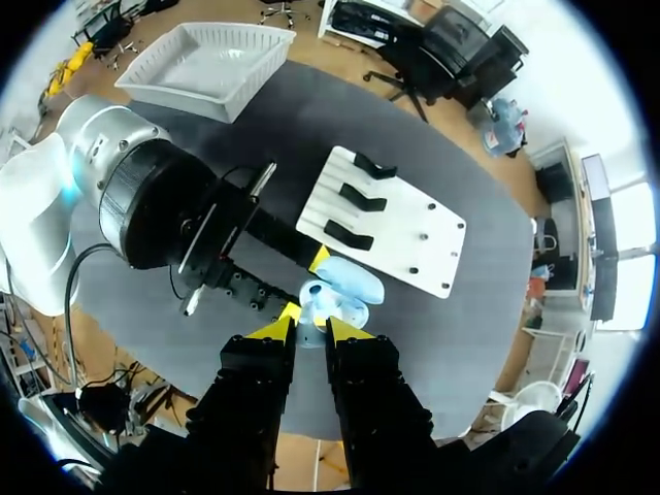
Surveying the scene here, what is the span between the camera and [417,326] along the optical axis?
331mm

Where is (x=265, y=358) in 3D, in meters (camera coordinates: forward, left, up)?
(0.065, 0.018, -0.040)

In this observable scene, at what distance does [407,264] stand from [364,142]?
0.734 feet

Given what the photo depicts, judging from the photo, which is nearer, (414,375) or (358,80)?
(414,375)

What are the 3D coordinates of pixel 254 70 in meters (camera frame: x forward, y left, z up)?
(0.257, 0.100, 0.268)

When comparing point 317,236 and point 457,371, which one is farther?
point 457,371

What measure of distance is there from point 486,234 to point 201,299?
0.57 meters

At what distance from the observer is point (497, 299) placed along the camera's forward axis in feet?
1.23

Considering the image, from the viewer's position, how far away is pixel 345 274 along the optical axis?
0.437 feet

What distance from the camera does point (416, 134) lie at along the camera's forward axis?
381mm

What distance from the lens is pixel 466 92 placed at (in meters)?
1.31

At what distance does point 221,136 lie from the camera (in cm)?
31.7

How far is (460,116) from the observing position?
141.5 cm

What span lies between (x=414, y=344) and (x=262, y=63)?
0.54 m

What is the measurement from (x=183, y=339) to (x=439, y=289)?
0.44m

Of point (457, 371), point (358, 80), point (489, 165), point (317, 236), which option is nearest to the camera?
point (317, 236)

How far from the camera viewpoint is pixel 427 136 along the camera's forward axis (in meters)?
0.39
